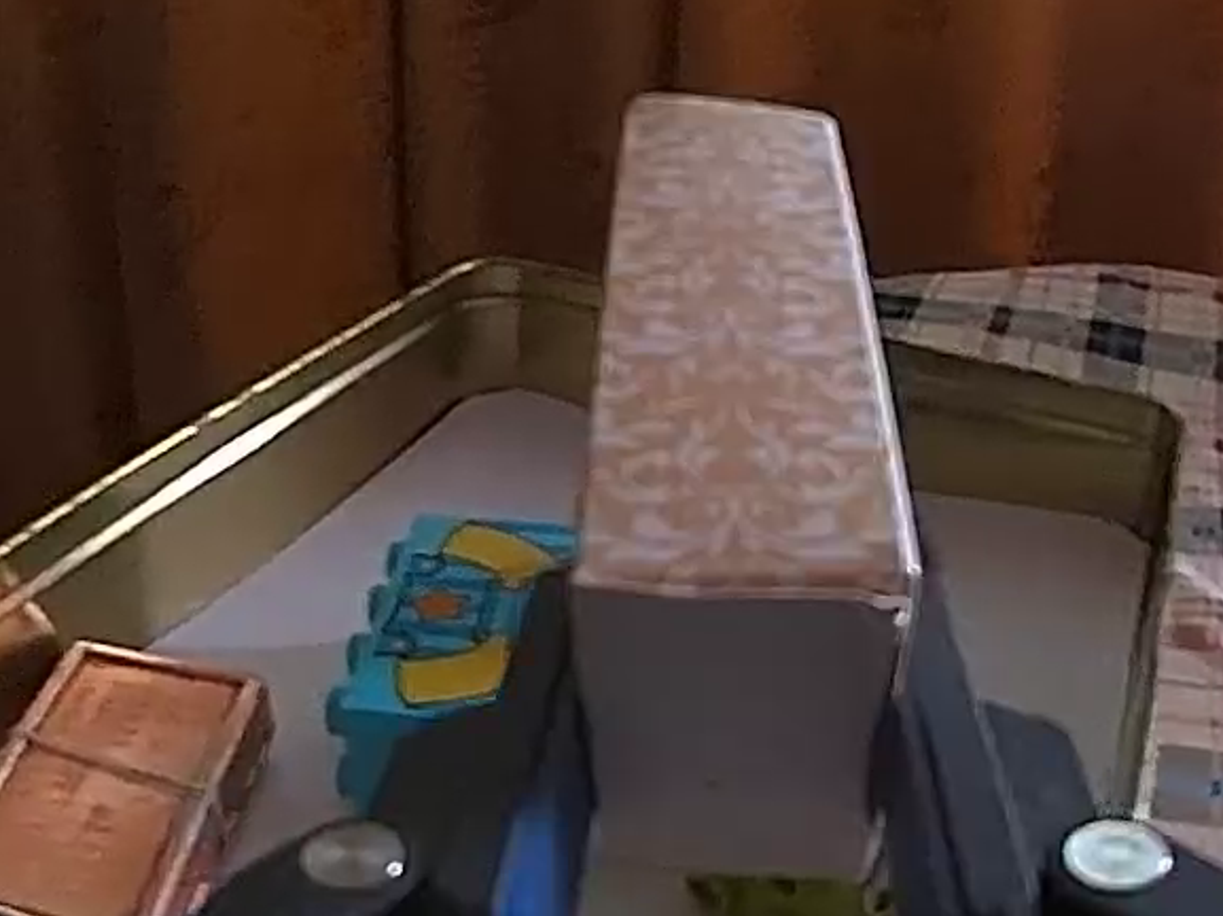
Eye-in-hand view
> The white patterned box: how wide?
Around 1.0 in
> Check which of the gold tin tray at [153, 541] and the white patterned box is farther from the camera.
The gold tin tray
